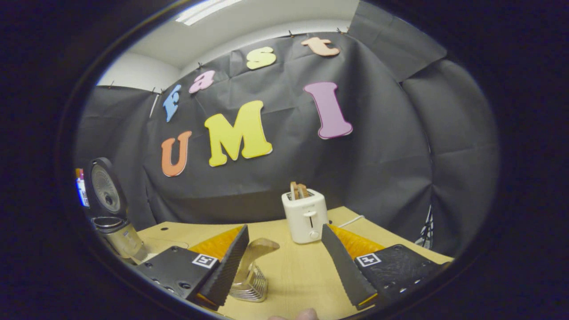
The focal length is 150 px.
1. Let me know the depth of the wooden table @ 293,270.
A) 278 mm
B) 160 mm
A
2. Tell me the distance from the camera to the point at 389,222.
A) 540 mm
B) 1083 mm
A
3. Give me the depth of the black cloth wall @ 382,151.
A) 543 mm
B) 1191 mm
A
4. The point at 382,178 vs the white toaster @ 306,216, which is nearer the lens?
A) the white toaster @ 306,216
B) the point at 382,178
A
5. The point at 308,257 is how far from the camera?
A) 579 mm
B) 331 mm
B
